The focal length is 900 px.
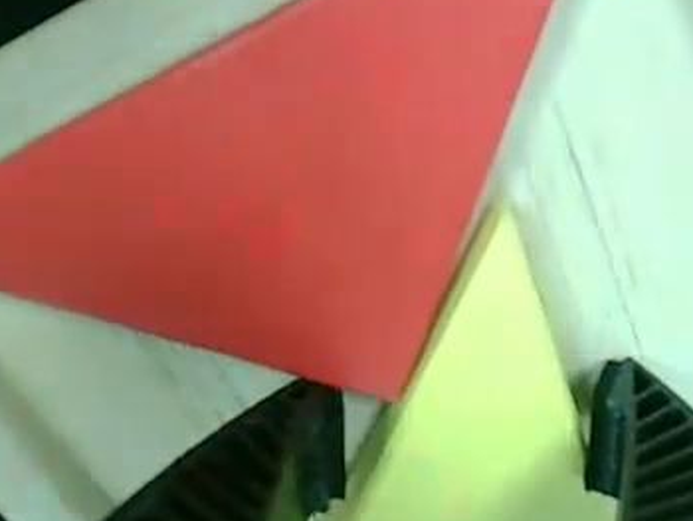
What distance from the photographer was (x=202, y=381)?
12.6cm

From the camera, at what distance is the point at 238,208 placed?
0.112 metres

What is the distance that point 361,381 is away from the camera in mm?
121

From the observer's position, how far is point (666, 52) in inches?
4.14

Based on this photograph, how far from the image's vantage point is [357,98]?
10.6cm

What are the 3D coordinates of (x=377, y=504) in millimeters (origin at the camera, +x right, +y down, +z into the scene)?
(4, 35, 127)

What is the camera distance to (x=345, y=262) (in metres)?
0.114

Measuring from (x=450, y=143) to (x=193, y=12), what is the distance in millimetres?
33

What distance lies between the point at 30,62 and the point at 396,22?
0.139ft

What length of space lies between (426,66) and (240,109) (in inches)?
0.88

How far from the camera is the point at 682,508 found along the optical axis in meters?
0.097

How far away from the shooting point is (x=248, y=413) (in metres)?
0.117

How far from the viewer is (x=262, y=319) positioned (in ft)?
0.387

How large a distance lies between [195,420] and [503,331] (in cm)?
4.6

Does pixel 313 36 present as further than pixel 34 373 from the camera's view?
No

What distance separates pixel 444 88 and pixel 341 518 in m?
0.066

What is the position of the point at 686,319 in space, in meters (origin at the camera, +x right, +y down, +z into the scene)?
(0.046, 0.008, 0.120)

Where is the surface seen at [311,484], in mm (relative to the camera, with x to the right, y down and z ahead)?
(-5, 30, 119)

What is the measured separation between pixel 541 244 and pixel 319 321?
1.22 inches
